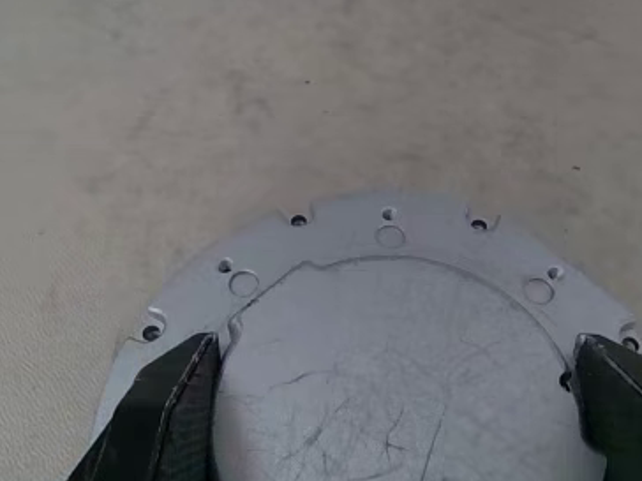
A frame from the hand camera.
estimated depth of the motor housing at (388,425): 3.7 inches
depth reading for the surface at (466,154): 6.7 inches
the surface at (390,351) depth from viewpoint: 4.0 inches
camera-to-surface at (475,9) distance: 7.8 inches
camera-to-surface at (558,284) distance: 4.4 inches
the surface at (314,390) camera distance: 3.8 inches
